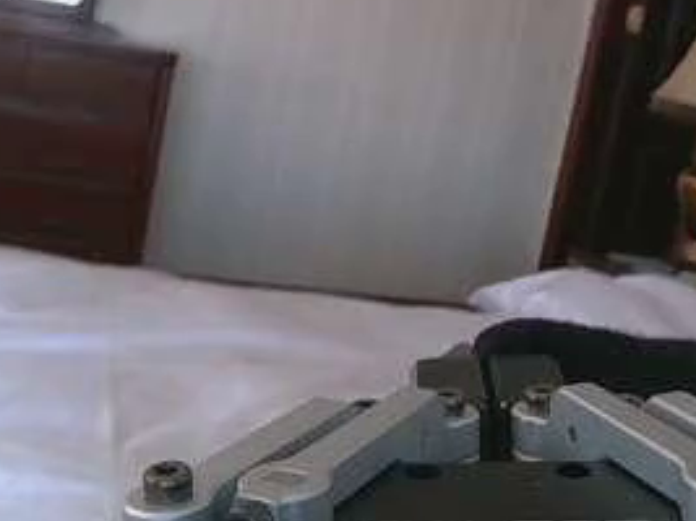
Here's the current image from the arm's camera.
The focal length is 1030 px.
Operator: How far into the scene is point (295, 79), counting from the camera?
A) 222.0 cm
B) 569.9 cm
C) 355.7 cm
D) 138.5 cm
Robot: C)
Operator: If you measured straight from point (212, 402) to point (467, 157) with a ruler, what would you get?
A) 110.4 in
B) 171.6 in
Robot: A)
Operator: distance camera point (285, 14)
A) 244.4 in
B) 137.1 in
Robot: B)
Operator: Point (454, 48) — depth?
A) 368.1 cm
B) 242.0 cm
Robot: A)
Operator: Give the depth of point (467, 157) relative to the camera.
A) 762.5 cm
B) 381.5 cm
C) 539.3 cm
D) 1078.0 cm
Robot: B)
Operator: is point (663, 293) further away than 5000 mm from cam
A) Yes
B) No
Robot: B)
